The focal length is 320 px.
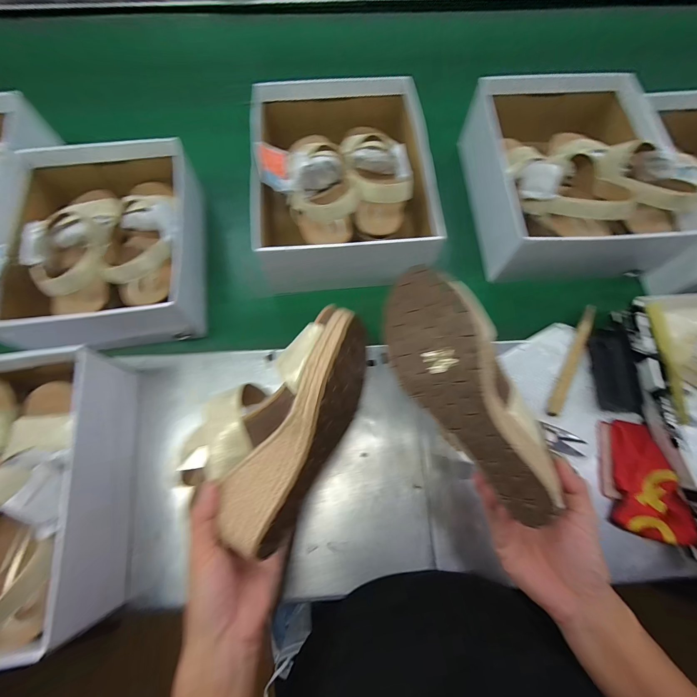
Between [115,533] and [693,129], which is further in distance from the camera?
[693,129]

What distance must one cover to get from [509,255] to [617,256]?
192 millimetres

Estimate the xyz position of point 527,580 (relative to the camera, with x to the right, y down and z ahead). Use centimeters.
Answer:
(15.4, 19.9, 27.9)

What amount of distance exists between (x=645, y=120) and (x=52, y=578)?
900 mm

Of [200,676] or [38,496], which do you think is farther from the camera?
[38,496]

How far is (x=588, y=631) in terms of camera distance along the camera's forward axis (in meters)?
0.26

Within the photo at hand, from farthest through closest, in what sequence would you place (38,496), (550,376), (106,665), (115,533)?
(106,665) → (550,376) → (115,533) → (38,496)

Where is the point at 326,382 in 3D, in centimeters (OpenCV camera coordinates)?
(-1.9, 2.9, 27.6)

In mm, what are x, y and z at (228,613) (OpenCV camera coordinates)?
(-93, 206, 253)

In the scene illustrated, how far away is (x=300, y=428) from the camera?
287mm

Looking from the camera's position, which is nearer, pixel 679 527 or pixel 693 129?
pixel 679 527

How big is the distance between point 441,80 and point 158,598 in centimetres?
95.2

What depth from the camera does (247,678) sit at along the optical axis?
0.818 feet

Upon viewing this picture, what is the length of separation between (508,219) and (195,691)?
0.56 metres

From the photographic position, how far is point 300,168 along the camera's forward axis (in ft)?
1.37

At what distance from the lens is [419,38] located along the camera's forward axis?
62.2 centimetres

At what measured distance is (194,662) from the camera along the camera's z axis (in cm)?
23.8

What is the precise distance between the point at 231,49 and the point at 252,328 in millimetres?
582

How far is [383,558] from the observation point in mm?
370

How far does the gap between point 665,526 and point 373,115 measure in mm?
704

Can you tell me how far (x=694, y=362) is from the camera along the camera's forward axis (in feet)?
1.34

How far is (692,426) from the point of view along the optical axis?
16.42 inches

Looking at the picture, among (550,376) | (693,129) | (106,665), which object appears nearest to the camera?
(550,376)
